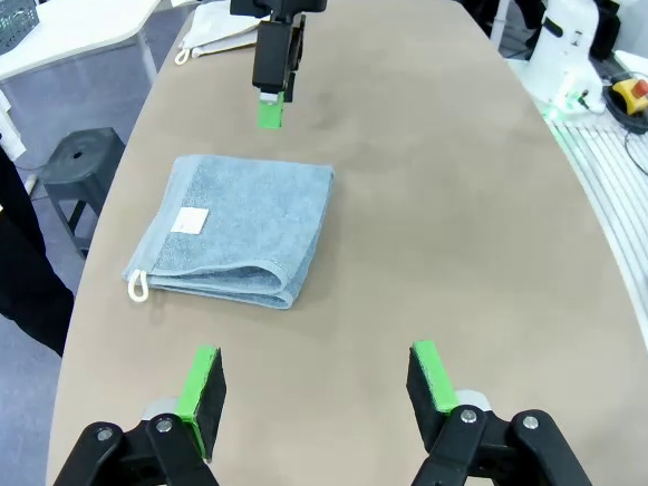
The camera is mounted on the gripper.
[request] The cream-white towel at column 228, row 31: more than 36 cm from the lens or not? Return a boolean.
[reply] True
[request] What distance separates the spot at pixel column 204, row 206 from the camera in centimetres?
[reply] 42.8 cm from the camera.
[request] Report the point-to-point distance between the cream-white towel at column 228, row 31 and the spot at pixel column 204, row 206. Report lengths in centimetres.
[reply] 39.5 cm or so.
[request] Tell me the distance from the camera to the spot at pixel column 85, row 468. Report lengths in centimetres.
[reply] Its depth is about 7.1 cm.
[request] Work out how far the spot at pixel column 283, row 240 is from the spot at pixel column 191, row 157. Report lengths in centimetres.
[reply] 17.2 cm or so.
[request] I'd like the distance from the camera to the spot at pixel column 436, row 272. Report lengths in centimetres.
[reply] Estimated at 38.0 cm.
[request] Figure out whether the spot at pixel column 378, row 89 or the spot at pixel column 297, row 446 is nearer the camera.
[reply] The spot at pixel column 297, row 446 is closer.
